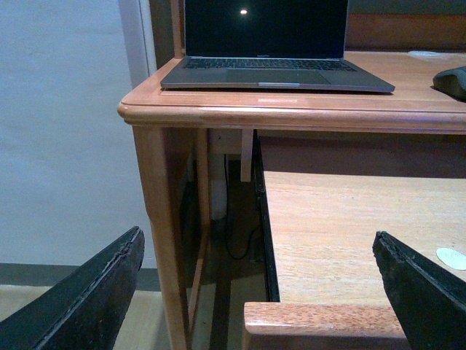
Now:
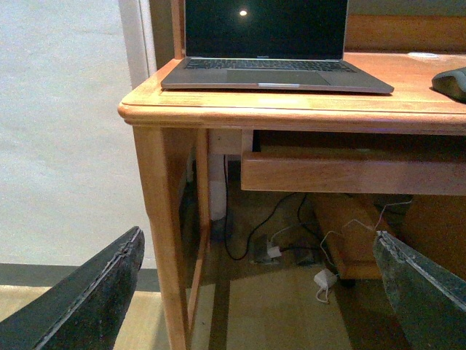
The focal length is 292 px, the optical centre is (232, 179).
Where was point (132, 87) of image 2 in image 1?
[132, 87]
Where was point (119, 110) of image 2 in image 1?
[118, 110]
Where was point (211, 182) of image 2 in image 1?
[211, 182]
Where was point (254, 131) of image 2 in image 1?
[254, 131]
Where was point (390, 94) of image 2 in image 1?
[391, 93]
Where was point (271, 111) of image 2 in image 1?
[272, 111]
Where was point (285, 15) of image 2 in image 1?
[285, 14]
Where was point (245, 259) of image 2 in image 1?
[246, 258]
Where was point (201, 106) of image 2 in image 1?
[201, 106]
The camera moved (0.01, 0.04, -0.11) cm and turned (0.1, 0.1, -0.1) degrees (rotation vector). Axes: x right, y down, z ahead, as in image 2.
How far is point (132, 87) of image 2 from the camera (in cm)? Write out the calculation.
In image 1: (132, 87)
Lens distortion: small
Without the rotation = (132, 87) rotated by (-0.1, -0.1, 0.1) degrees = (132, 87)
Shift in x = 132 - 132 = 0 px, too small to triangulate
Depth by eye ≈ 62.0 cm
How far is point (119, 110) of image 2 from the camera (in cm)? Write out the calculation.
In image 1: (118, 110)
Lens distortion: small
Without the rotation = (118, 110) rotated by (-0.1, -0.1, 0.1) degrees = (118, 110)
Shift in x = 118 - 119 = -1 px, too small to triangulate
Depth by eye ≈ 32.8 cm
